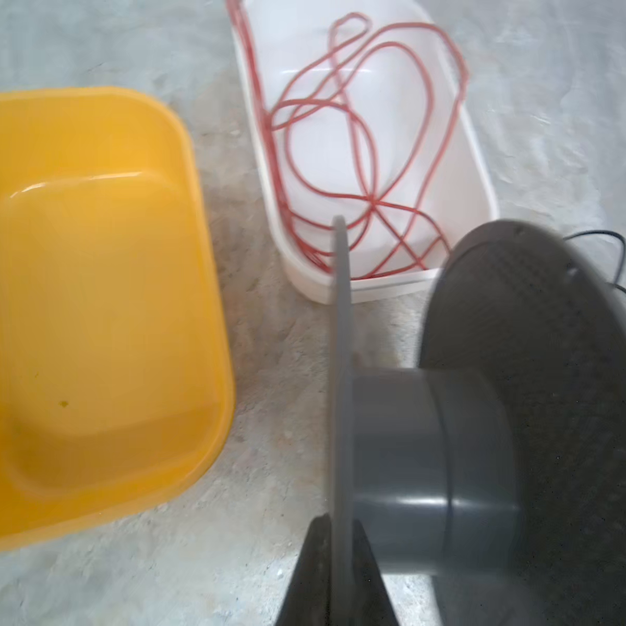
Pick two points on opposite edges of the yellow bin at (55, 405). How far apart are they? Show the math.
Real size: about 24.3 cm
Opposite edges: (24, 92), (62, 534)
Apparent size = sqrt((62 - 24)^2 + (534 - 92)^2) = 444 px
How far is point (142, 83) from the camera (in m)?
0.308
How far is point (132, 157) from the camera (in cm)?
26.6
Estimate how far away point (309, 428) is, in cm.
25.8
